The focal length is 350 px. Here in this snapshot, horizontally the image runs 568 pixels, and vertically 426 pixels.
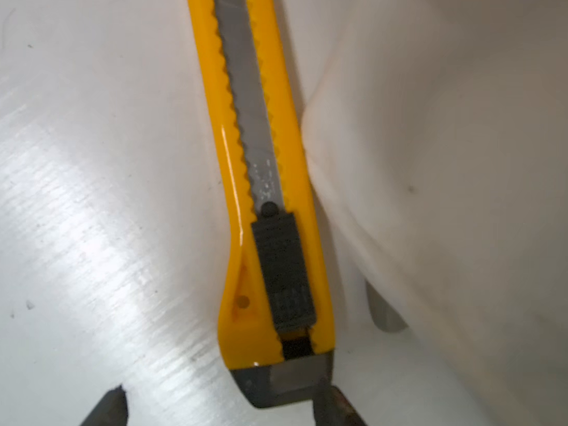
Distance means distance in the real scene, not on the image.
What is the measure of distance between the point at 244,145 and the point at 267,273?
1.50 inches

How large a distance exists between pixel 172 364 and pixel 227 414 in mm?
28

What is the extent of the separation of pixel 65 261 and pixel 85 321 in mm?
22

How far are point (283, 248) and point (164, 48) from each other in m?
0.070

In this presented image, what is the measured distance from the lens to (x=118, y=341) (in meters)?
0.115

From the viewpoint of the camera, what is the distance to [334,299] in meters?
0.131

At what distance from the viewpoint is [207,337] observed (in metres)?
0.122

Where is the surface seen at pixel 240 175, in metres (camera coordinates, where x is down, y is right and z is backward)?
(-0.011, -0.014, -0.108)

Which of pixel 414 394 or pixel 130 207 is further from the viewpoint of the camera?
pixel 414 394

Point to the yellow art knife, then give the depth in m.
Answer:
[271, 166], 0.112 m

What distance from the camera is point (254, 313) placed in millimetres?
112

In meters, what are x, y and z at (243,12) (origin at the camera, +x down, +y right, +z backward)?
(-0.056, -0.013, -0.104)

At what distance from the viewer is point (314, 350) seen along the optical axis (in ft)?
0.382

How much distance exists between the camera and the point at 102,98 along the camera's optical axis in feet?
0.338

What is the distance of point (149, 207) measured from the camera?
111mm

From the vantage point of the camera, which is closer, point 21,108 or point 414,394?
point 21,108

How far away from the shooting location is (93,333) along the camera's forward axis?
0.370 feet

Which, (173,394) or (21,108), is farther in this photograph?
(173,394)
